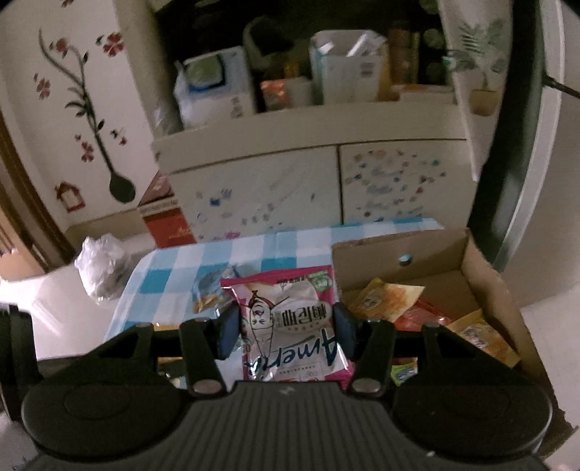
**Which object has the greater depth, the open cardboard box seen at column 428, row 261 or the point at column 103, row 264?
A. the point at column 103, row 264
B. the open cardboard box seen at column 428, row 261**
A

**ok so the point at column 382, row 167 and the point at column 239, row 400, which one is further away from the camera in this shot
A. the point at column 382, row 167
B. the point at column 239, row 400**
A

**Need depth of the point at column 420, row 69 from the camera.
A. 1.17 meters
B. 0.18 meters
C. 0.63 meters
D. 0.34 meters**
D

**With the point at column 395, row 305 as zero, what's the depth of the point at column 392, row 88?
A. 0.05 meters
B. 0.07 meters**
B

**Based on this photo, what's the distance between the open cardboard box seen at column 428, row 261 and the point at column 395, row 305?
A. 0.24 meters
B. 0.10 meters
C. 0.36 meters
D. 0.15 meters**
B

